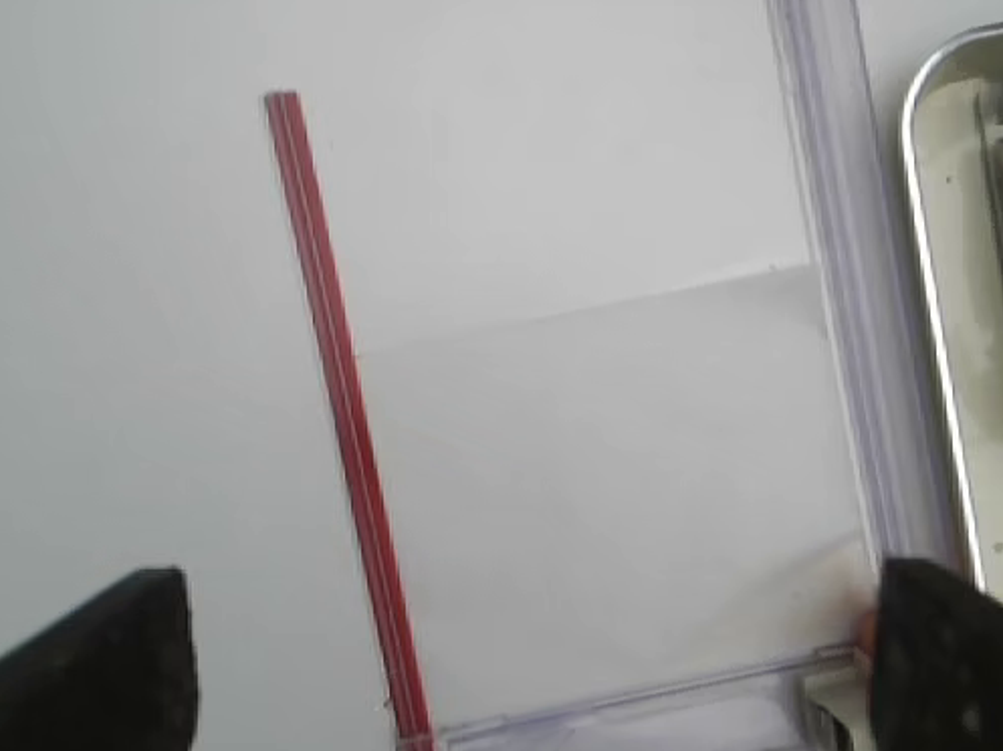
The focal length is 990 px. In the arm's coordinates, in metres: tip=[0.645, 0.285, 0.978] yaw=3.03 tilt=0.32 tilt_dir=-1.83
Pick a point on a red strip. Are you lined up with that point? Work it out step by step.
Red strip: at (281, 103)
Spot straight below the gripper: (497, 453)
Error right in the image ≈ -0.067 m
Error up in the image ≈ 0.112 m
Image right, in the arm's axes = (cos(yaw), sin(yaw)) = (cos(3.03), sin(3.03)) = (-0.994, 0.111)
Image up, in the arm's axes = (-sin(yaw), cos(yaw)) = (-0.111, -0.994)
Move = error right × image right + error up × image up = -0.067 × (-0.994, 0.111) + 0.112 × (-0.111, -0.994) = (0.054, -0.119) m
Goal = tip + move = (0.645, 0.285) + (0.054, -0.119) = (0.699, 0.166) m
Length of the move = √(0.054² + (-0.119)²) = 0.131 m
Lined up (within 0.02 m)? 0.131 ≥ 0.02, so no
